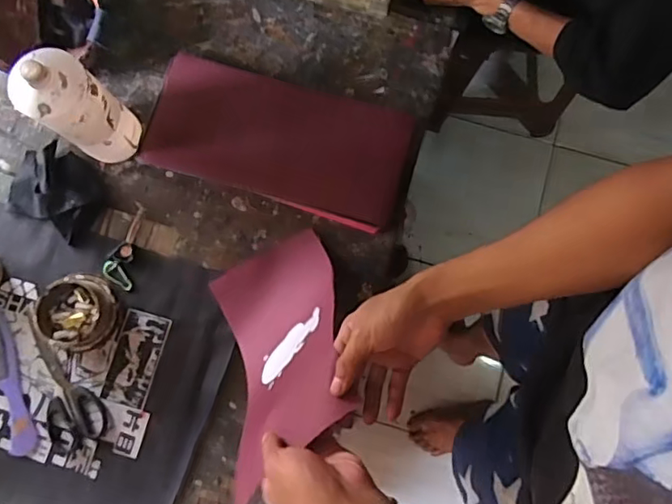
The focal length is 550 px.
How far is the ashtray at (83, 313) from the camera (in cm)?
73.7
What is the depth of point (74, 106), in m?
0.655
